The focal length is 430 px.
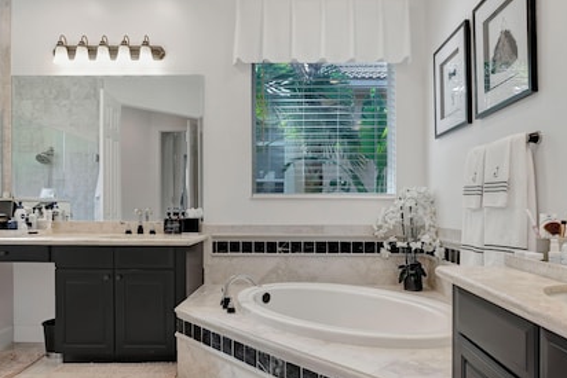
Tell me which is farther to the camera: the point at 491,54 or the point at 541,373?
the point at 491,54

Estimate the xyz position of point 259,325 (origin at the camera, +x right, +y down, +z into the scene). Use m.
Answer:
(-0.12, 0.70, 2.16)

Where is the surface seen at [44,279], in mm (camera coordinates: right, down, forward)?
(-1824, 698, 3264)

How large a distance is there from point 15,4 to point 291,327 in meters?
3.19

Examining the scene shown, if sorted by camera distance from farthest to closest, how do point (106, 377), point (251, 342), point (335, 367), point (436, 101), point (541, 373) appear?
point (436, 101) → point (106, 377) → point (251, 342) → point (335, 367) → point (541, 373)

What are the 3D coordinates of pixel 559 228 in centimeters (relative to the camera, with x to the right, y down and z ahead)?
(95, 14, 147)

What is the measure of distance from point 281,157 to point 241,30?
0.98 metres

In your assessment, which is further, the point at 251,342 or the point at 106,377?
the point at 106,377

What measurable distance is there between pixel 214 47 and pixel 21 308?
2476 mm

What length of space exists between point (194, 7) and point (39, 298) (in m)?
2.52

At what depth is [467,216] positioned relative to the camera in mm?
2282

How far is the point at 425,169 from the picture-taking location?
327cm

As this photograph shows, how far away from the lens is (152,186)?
3.29 metres

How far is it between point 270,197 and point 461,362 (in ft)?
6.92

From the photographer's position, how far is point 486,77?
225 centimetres

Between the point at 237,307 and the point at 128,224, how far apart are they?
4.08 feet

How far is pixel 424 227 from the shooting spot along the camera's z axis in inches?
121

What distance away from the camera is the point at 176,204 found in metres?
3.28

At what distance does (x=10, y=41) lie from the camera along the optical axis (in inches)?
132

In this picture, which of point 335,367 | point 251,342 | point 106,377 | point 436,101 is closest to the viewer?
point 335,367

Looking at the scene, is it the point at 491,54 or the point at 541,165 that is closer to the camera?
the point at 541,165

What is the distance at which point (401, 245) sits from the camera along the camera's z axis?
2.93m

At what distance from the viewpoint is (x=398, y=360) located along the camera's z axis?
1630 millimetres
